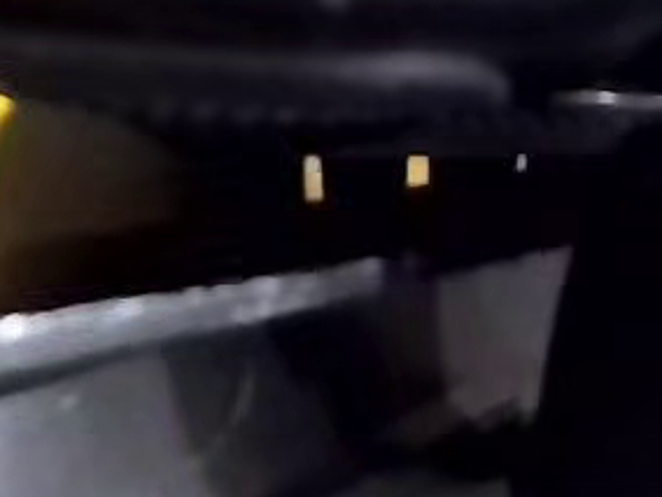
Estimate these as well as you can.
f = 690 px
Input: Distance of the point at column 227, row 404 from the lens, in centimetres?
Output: 8.4 centimeters
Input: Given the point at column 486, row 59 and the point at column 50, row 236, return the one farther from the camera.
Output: the point at column 50, row 236
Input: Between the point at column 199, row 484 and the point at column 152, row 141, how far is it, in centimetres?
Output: 4.3 centimeters
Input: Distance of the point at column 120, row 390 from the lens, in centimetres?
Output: 8.0 centimeters
